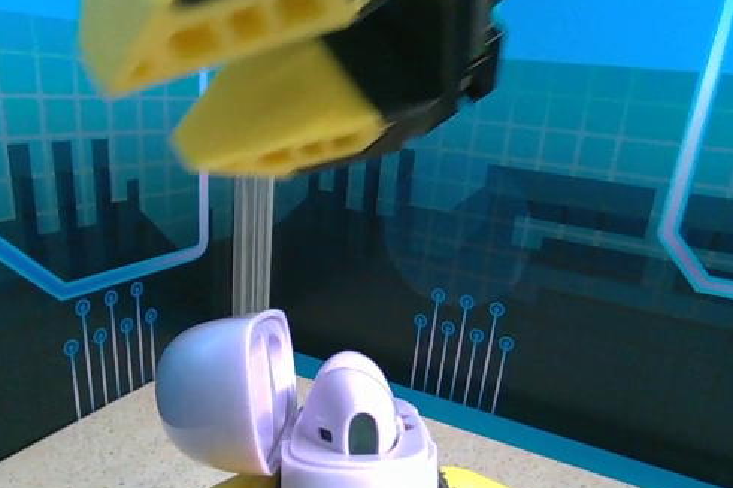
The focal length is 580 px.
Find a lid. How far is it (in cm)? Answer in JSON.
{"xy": [226, 379], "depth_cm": 7.3}
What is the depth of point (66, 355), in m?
0.60
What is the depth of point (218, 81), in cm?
18.2
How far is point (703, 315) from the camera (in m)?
0.59
